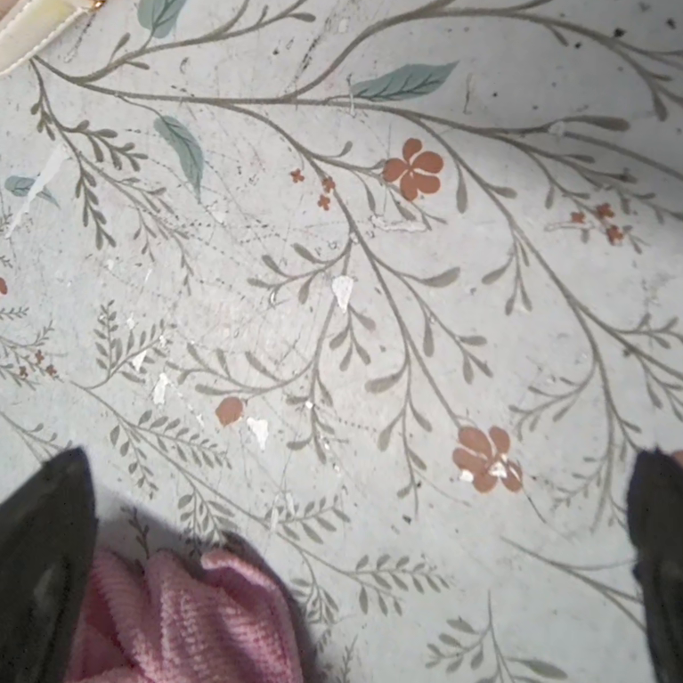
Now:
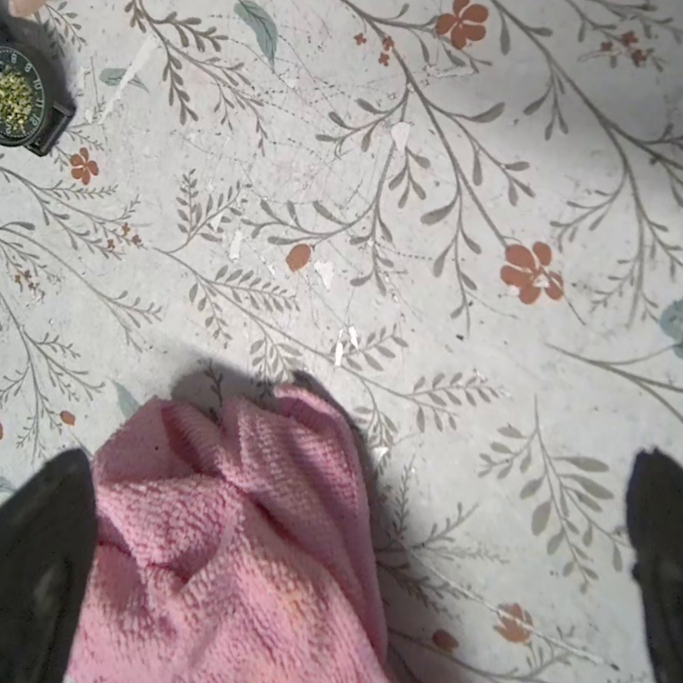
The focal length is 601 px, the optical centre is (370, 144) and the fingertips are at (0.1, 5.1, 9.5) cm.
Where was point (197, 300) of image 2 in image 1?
[119, 443]
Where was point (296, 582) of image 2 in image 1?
out of view
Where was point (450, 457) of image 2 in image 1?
[395, 643]
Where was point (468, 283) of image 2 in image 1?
[417, 462]
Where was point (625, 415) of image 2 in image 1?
[587, 623]
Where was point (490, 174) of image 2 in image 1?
[442, 346]
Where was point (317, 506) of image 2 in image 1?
out of view
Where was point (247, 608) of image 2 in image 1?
out of view
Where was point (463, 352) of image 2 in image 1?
[410, 535]
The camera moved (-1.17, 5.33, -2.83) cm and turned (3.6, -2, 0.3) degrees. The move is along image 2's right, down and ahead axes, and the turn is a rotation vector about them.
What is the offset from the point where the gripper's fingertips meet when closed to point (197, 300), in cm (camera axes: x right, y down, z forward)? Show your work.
In image 1: (119, 443)
Lens distortion: small
Corrected for the turn = (119, 443) rotated by (-3.6, 2, -0.3) degrees = (137, 488)
Disparity in y = 488 - 300 = 188 px
Pixels from centre = 488 - 144 = 344 px
Depth = (focal length × move down - pixels from centre × move ahead) / disparity = (601 × 5.33 - 344 × (-2.83)) / 188 = (3203.33 - (-973.52)) / 188 = 4176.85 / 188 = 22.2 cm
Right of the camera ≈ -6.4 cm
Down from the camera ≈ 5.4 cm
From the fingertips = (right, down, depth) - fingertips = (-6.4, 5.4, 22.2) - (0.1, 5.1, 9.5) = (-6.5, 0.3, 12.7) cm
If I closed now, would that point be between the fingertips? no
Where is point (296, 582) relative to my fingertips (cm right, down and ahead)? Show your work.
In image 1: out of view, so can't triangulate
Estimated depth ≈ 17.7 cm
Right of the camera ≈ -2.2 cm
Down from the camera ≈ 12.1 cm
From the fingertips = (right, down, depth) - fingertips = (-2.2, 12.1, 17.7) - (0.1, 5.1, 9.5) = (-2.3, 7.0, 8.2) cm
If I closed now, would that point be between the fingertips? no
